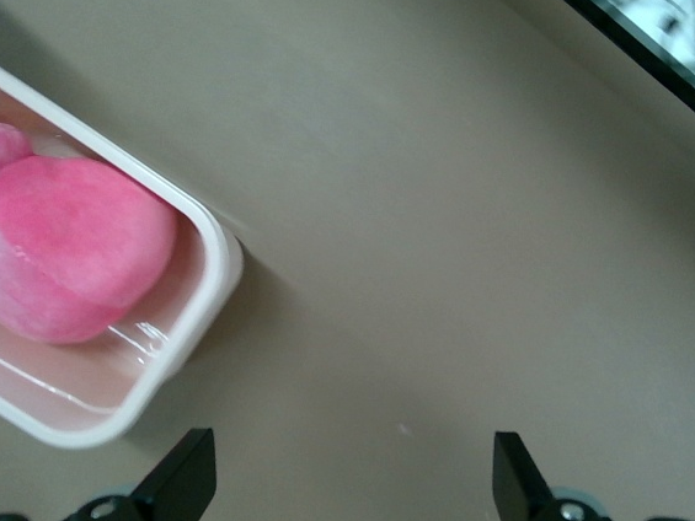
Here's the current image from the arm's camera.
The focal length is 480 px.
| lateral correction for the box near x=209, y=288 | Left. |
| Fingers up or down in cam image for the box near x=209, y=288 | Up. |
